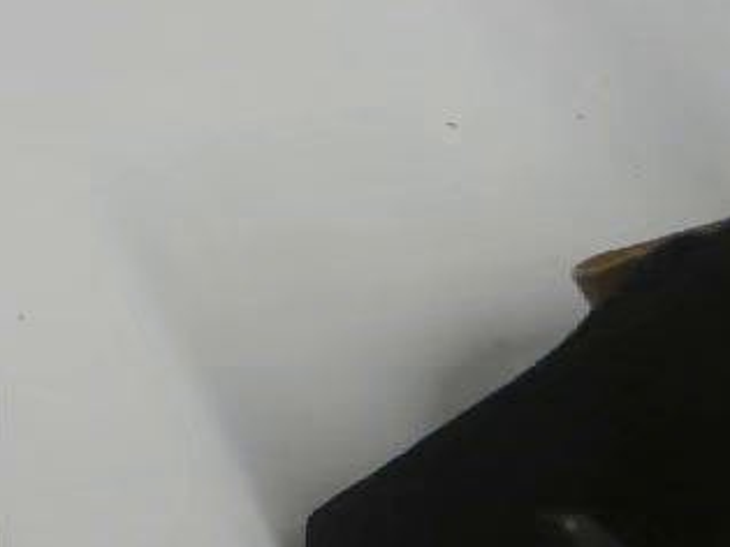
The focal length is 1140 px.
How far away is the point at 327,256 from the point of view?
38.0cm

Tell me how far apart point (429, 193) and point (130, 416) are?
0.144 meters

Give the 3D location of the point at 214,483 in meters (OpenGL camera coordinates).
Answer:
(-0.043, -0.060, -0.320)

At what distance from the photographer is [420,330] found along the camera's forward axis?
0.374m

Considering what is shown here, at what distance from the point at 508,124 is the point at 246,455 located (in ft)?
0.600

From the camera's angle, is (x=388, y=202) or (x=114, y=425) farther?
(x=388, y=202)

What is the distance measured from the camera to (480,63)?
18.12 inches

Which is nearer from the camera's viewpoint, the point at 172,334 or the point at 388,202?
the point at 172,334

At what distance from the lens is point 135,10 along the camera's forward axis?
415mm

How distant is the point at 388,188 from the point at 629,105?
124mm

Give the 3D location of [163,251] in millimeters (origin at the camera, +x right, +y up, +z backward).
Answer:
(-64, 7, -359)

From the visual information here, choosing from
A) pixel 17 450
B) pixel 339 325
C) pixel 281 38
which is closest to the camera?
pixel 17 450

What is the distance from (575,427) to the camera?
0.231m

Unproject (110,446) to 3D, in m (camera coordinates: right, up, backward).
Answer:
(-0.072, -0.049, -0.315)

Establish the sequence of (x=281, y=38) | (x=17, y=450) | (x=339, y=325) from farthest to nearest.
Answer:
(x=281, y=38) → (x=339, y=325) → (x=17, y=450)

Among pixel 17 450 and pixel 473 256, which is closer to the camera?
pixel 17 450

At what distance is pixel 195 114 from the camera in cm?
39.6

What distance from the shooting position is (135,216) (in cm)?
36.3

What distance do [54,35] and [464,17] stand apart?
0.558 feet

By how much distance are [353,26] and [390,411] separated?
16.9 cm

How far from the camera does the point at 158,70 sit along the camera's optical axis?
40.2 centimetres

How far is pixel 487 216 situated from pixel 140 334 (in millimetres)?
139

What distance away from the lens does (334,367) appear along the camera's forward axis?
13.99 inches
